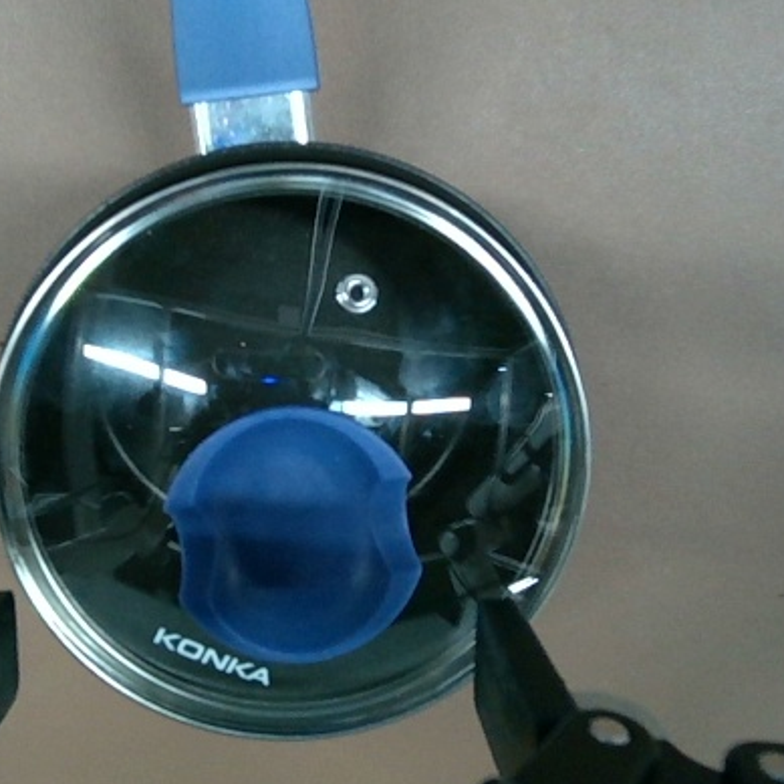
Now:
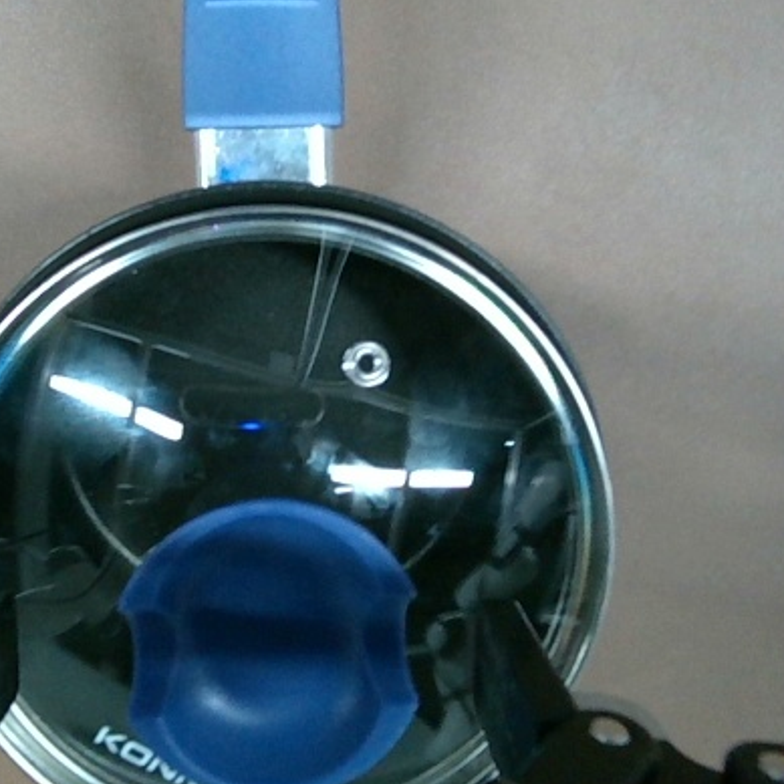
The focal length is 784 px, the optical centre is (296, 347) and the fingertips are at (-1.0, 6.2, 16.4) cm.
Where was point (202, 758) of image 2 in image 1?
[247, 632]
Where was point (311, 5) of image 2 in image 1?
out of view
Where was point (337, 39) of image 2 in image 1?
[306, 12]
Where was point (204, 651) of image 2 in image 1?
[238, 543]
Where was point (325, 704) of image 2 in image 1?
[345, 577]
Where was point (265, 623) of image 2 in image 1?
[287, 515]
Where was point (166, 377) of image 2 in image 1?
[186, 336]
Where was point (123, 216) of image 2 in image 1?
[135, 185]
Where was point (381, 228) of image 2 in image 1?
[361, 175]
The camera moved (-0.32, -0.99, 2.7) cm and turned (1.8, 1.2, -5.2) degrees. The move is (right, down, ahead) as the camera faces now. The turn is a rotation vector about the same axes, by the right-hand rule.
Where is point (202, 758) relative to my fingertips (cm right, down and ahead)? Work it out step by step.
Same point in image 1: (247, 632)
Lens distortion: small
Corrected for the turn = (247, 632) rotated by (-1.8, -1.2, 5.2) degrees = (203, 654)
Shift in y = 654 - 758 = -104 px
Pixels from centre = 654 - 347 = 307 px
Depth = (focal length * move down - pixels from centre * move ahead) / shift = (784 * (-0.99) - 307 * 2.7) / (-104) = (-776.16 - 828.9) / (-104) = -1605.06 / (-104) = 15.4 cm
Right of the camera = (x - centre x) * depth / focal length = (202 - 296) * 15.4 / 784 = -1.8 cm
Down from the camera = (y - centre y) * depth / focal length = (758 - 347) * 15.4 / 784 = 8.1 cm
Offset = (right, down, depth) - fingertips = (-1.8, 8.1, 15.4) - (-1.0, 6.2, 16.4) = (-0.8, 1.9, -1.0) cm
Is that point where the fingertips would close? no
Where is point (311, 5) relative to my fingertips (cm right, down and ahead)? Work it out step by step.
Same point in image 1: out of view, so can't triangulate
Depth by eye ≈ 16.4 cm
Right of the camera = (x - centre x) * depth / focal length = (311 - 296) * 16.4 / 784 = 0.3 cm
Down from the camera = (y - centre y) * depth / focal length = (5 - 347) * 16.4 / 784 = -7.2 cm
Offset = (right, down, depth) - fingertips = (0.3, -7.2, 16.4) - (-1.0, 6.2, 16.4) = (1.3, -13.4, 0.0) cm
Is that point where the fingertips would close? no
